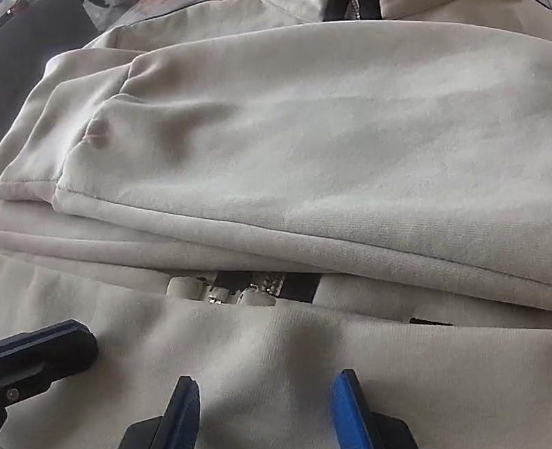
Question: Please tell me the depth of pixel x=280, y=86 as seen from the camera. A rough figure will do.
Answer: approx. 9 inches

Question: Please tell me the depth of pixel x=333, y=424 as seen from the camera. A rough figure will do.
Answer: approx. 4 inches

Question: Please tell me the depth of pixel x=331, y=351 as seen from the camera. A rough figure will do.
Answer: approx. 5 inches

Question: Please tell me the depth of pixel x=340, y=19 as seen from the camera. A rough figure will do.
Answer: approx. 10 inches

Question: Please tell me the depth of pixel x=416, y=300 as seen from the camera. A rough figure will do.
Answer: approx. 5 inches

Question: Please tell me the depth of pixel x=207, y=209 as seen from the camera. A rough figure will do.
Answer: approx. 6 inches

